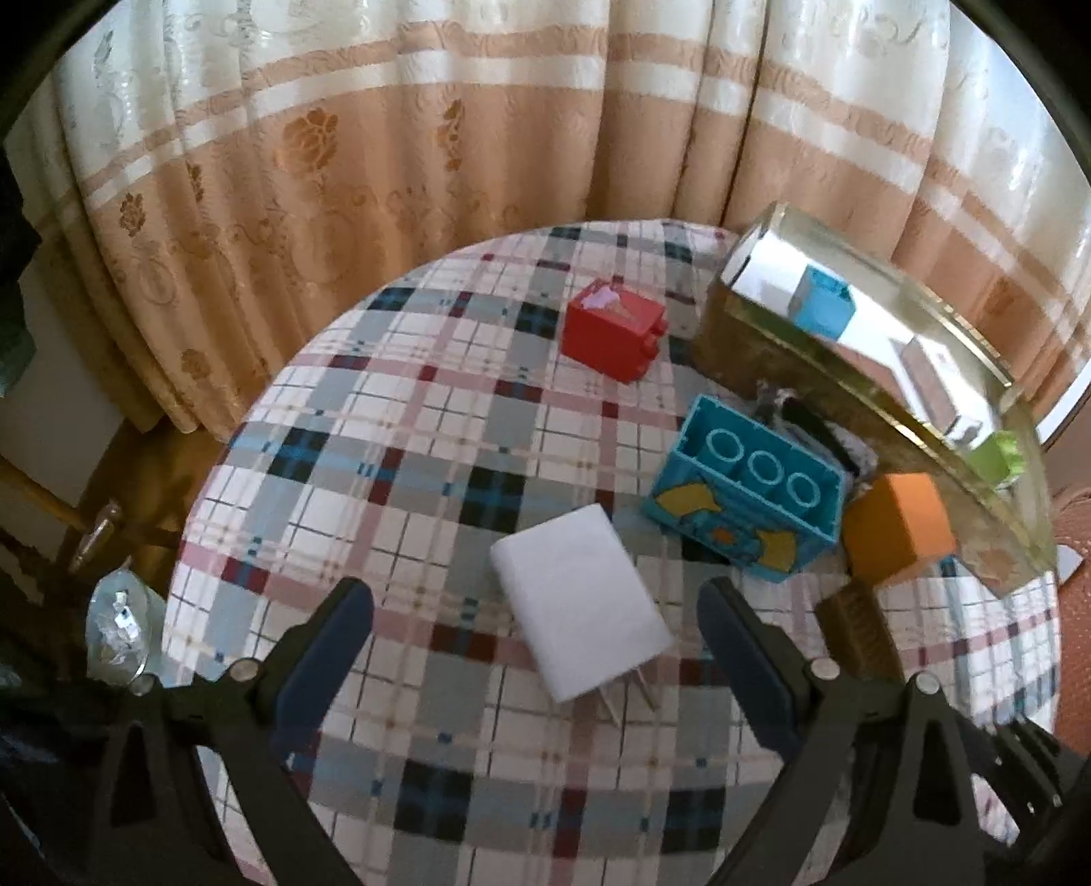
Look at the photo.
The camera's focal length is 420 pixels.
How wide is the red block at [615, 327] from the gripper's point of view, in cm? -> 4.5 cm wide.
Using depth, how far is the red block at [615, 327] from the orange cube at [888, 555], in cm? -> It's about 15.4 cm.
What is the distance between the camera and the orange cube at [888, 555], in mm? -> That's 120 mm.
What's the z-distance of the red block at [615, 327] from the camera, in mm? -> About 174 mm.
